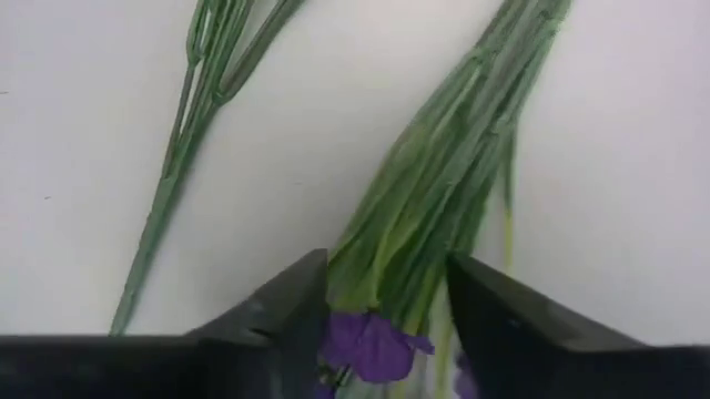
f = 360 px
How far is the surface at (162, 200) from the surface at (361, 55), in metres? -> About 0.094 metres
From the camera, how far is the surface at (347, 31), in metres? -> About 0.124 metres
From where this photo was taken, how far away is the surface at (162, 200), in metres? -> About 0.140 metres
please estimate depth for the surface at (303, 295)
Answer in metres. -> About 0.074 metres
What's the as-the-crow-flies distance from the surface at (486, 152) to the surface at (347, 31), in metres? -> About 0.063 metres
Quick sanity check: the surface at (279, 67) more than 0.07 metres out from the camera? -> Yes
